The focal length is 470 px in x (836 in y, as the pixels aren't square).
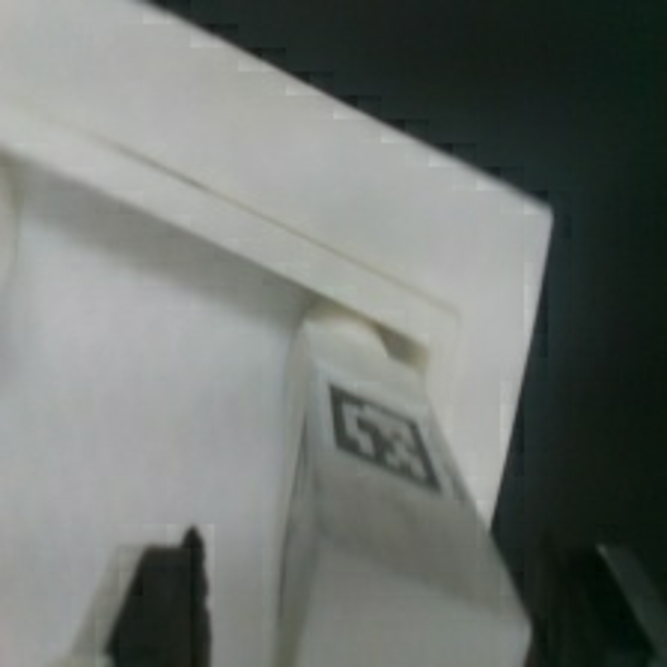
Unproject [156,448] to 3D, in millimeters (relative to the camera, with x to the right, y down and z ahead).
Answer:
(-58, 22, 151)

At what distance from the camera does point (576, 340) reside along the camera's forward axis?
6.38 inches

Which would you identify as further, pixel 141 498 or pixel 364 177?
pixel 141 498

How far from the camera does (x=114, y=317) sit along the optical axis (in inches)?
5.67

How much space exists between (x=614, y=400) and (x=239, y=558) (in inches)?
5.29

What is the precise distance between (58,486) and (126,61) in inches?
3.30

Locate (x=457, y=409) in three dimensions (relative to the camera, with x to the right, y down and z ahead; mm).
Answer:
(33, 13, 131)

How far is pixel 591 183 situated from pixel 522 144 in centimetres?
2.5

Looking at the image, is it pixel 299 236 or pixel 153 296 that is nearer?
pixel 299 236

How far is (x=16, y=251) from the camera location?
139 mm

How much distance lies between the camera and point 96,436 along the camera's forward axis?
14.9cm

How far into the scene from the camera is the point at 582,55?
149mm

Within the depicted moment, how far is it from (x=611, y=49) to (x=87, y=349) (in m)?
0.172

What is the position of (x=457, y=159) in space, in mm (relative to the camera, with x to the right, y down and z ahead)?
(38, -30, 149)

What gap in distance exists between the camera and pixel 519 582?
173mm

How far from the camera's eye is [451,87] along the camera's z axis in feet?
0.480

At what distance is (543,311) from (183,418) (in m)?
0.121

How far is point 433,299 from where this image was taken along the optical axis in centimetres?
12.6

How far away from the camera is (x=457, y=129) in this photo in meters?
0.148

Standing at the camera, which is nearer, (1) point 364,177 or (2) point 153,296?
(1) point 364,177

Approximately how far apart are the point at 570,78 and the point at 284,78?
0.094 m
